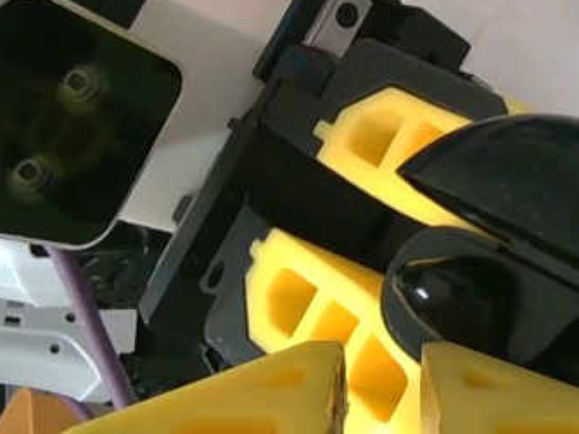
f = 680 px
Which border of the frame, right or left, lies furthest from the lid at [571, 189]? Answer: left
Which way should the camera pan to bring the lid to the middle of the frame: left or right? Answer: right
